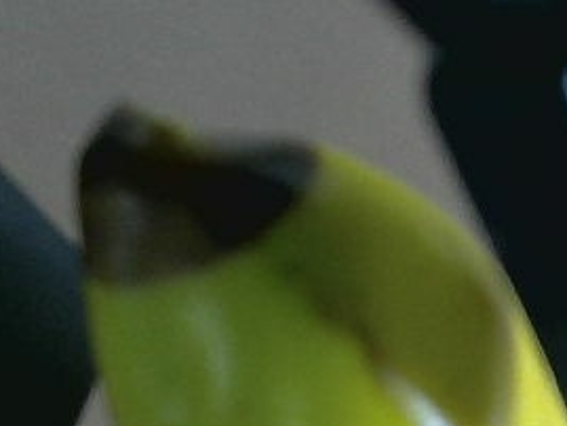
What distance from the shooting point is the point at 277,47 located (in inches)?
15.22

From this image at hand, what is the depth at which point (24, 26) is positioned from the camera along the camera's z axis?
1.319 ft

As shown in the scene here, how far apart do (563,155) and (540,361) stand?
0.046 metres

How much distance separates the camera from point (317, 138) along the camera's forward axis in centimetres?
37.1

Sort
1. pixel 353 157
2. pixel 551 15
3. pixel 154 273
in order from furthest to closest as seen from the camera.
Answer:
pixel 353 157 → pixel 154 273 → pixel 551 15

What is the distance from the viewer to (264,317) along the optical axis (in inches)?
3.33

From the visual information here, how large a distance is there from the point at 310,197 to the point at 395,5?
33 mm

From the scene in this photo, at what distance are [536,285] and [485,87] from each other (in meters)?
0.019

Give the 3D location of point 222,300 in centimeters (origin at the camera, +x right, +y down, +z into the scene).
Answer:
(-0.5, 0.8, 8.4)

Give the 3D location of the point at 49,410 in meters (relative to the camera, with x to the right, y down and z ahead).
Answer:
(-0.026, 0.022, 0.110)

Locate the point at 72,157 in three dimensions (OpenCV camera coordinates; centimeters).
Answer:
(-7.7, -2.0, 38.0)

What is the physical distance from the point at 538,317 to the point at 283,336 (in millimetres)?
23

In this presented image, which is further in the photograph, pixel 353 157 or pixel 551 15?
pixel 353 157

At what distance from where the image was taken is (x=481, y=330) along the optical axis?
0.324ft

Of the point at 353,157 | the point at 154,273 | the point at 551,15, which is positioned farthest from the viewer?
the point at 353,157

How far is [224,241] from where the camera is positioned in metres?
0.086

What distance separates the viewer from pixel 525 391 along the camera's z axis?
0.337ft

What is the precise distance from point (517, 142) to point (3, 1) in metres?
0.370

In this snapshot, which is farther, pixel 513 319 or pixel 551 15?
pixel 513 319

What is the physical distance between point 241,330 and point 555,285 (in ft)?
0.089

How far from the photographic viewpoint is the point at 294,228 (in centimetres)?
8.8

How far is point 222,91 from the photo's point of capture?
38.3 cm

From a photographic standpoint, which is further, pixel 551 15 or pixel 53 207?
pixel 53 207
